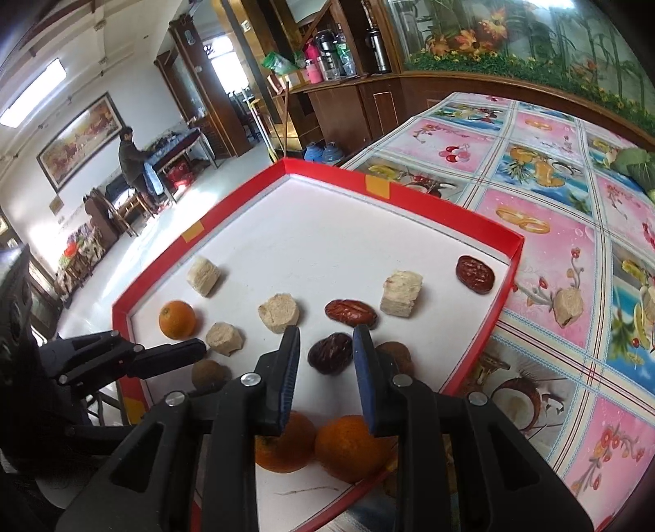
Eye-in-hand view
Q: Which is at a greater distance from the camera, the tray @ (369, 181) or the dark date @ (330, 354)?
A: the tray
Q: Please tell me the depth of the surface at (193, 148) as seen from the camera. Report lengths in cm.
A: 317 centimetres
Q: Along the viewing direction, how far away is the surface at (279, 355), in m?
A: 0.09 metres
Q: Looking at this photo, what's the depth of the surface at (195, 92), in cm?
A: 264 centimetres
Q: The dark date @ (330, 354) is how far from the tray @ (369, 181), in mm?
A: 144 millimetres
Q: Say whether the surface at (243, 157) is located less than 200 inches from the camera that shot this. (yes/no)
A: yes
